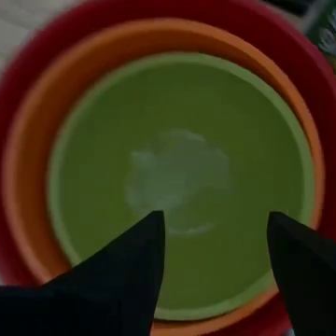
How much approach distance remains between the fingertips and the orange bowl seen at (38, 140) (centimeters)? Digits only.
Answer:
11.7
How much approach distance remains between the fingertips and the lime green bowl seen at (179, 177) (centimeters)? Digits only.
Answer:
15.4
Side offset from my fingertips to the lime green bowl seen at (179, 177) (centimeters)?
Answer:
1.6 to the left
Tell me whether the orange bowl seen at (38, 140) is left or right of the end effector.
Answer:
left
